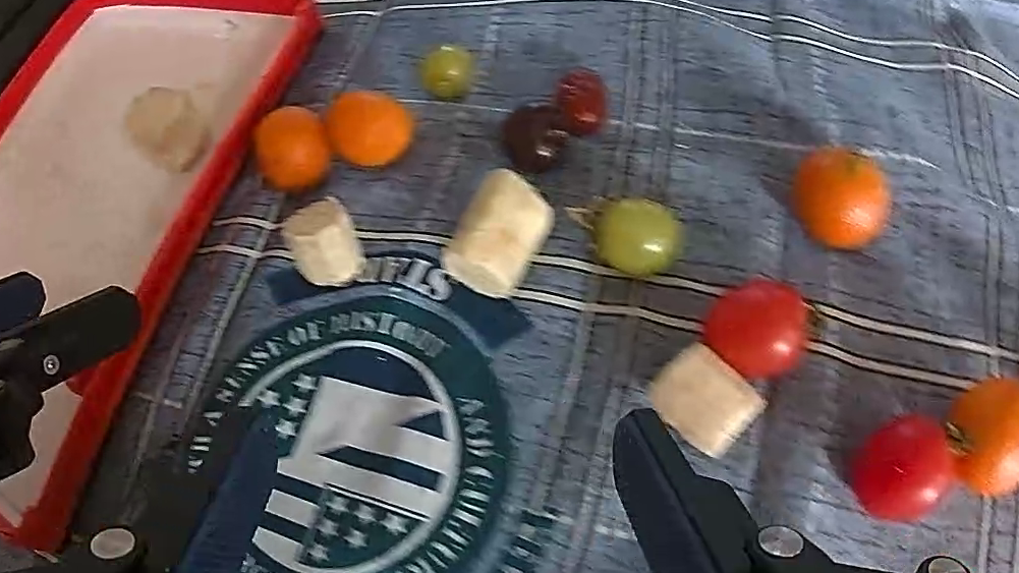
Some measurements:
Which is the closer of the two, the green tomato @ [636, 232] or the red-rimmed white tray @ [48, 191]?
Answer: green tomato
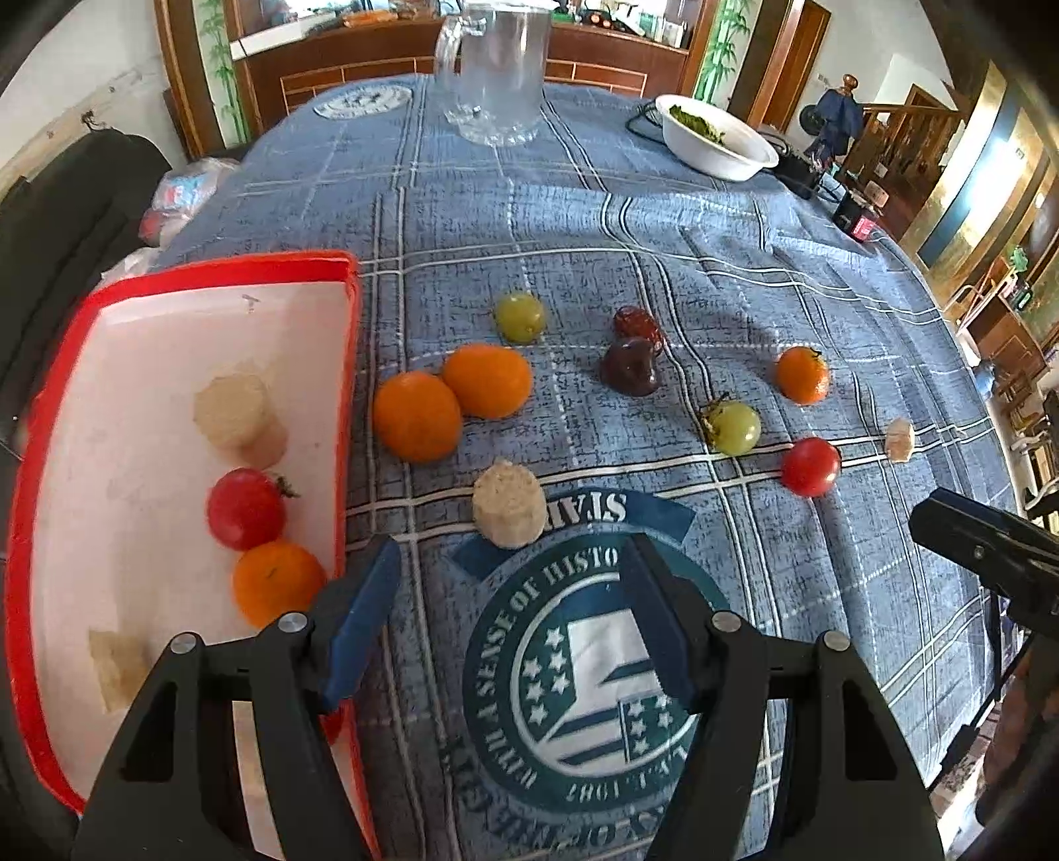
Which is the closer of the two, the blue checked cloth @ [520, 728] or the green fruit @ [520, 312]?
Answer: blue checked cloth
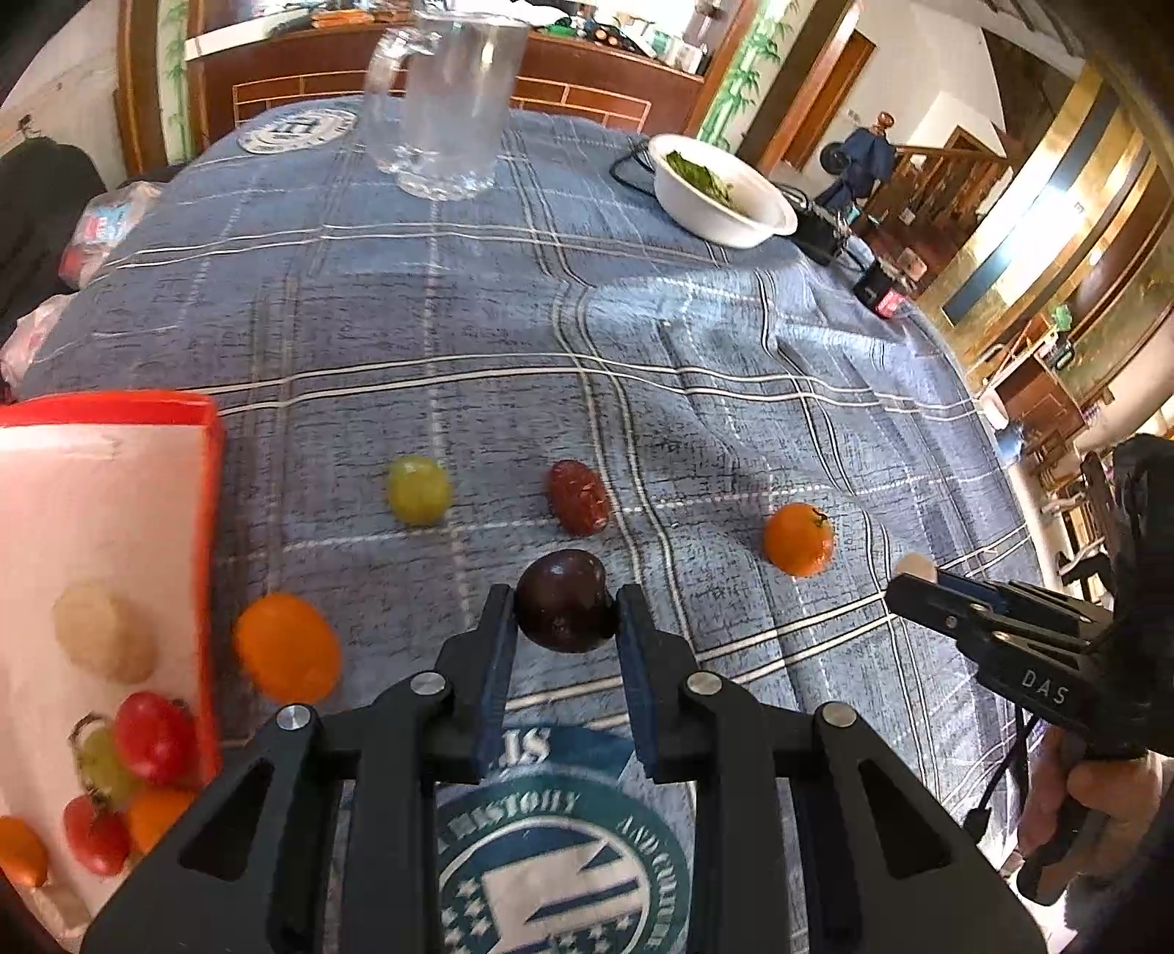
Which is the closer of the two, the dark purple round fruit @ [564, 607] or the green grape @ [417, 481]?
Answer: dark purple round fruit
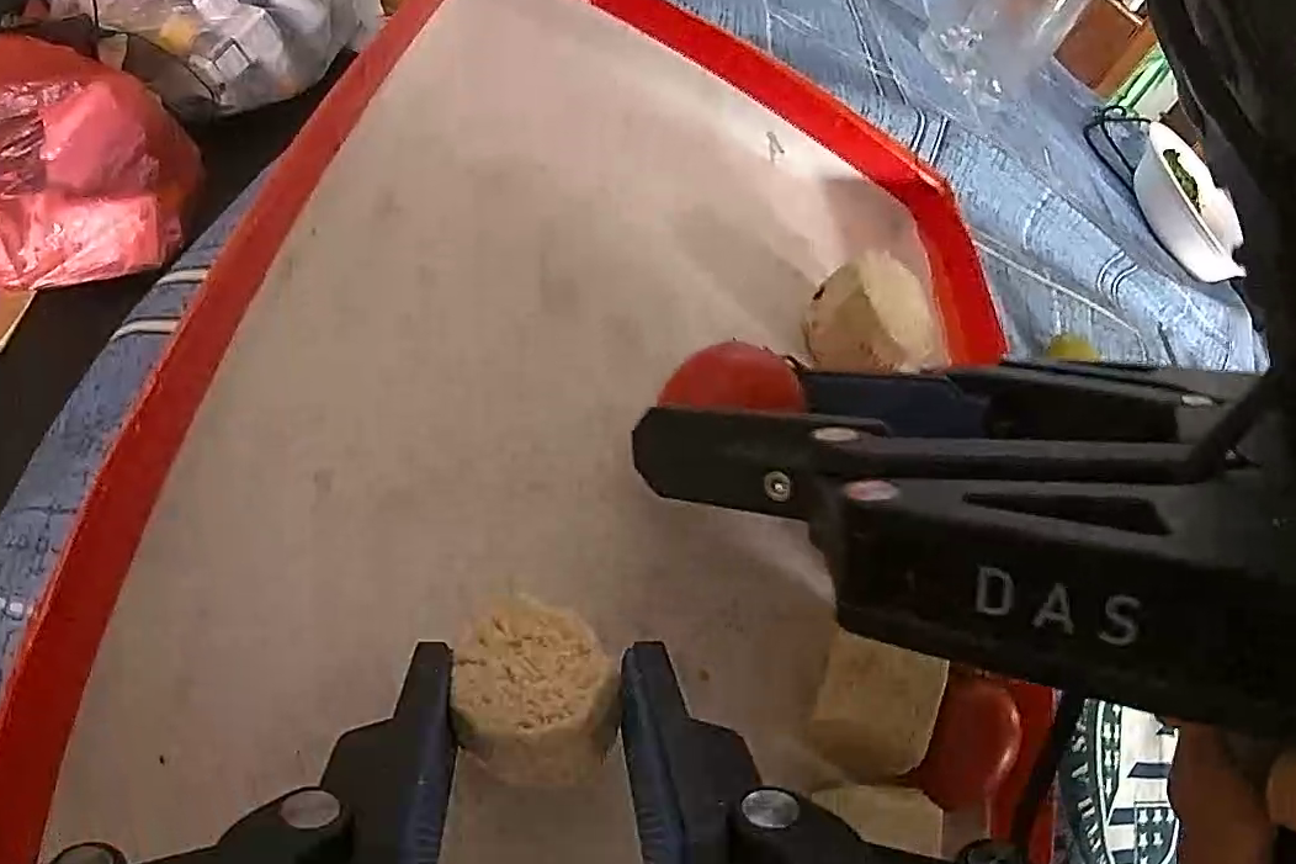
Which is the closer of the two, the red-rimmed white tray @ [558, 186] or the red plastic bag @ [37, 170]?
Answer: red-rimmed white tray
